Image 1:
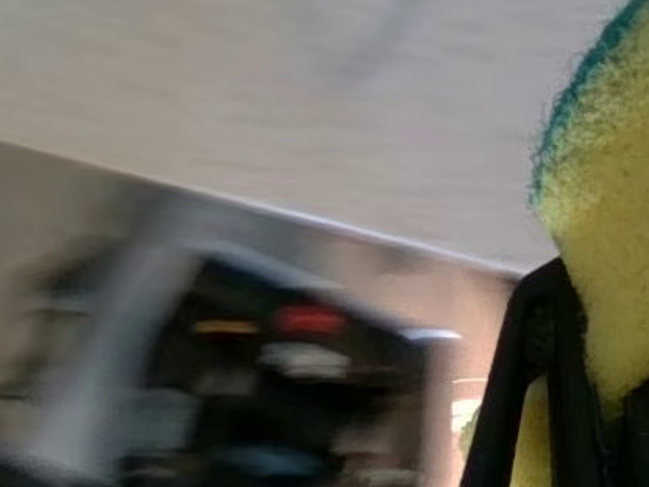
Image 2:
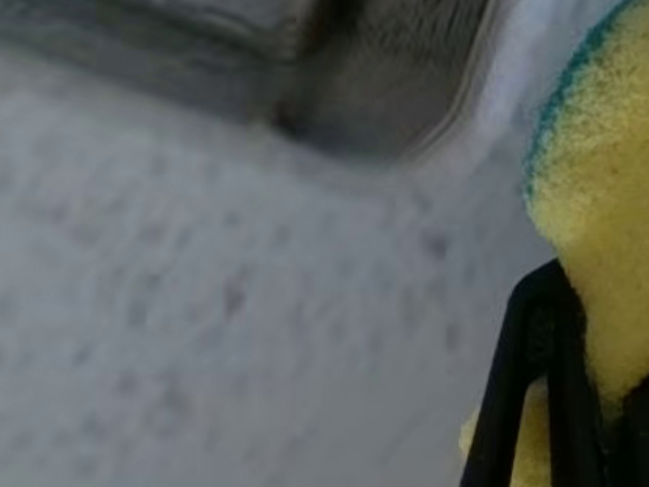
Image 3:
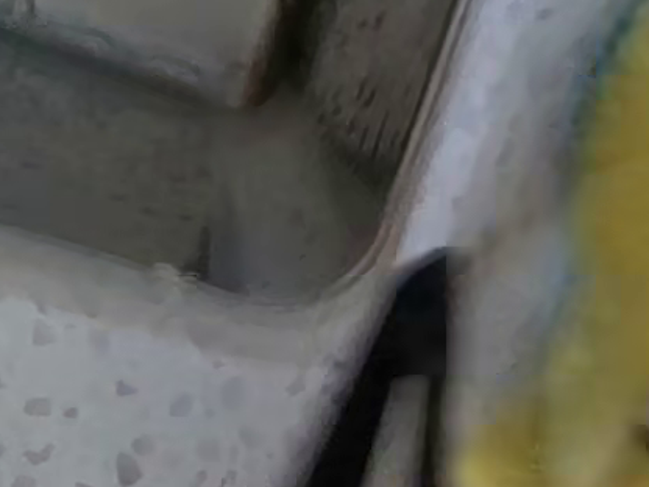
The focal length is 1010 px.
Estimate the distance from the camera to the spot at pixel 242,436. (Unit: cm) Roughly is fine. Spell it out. Thirteen centimetres.
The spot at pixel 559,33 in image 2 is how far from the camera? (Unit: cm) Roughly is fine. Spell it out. Fourteen centimetres.
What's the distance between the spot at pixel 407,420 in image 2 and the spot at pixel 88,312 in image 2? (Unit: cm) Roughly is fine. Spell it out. Five centimetres.
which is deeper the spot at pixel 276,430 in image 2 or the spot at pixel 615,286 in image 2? The spot at pixel 276,430 in image 2.
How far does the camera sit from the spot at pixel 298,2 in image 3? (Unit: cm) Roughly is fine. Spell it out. Thirty-four centimetres.
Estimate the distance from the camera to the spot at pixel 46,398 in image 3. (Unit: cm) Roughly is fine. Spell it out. Thirteen centimetres.
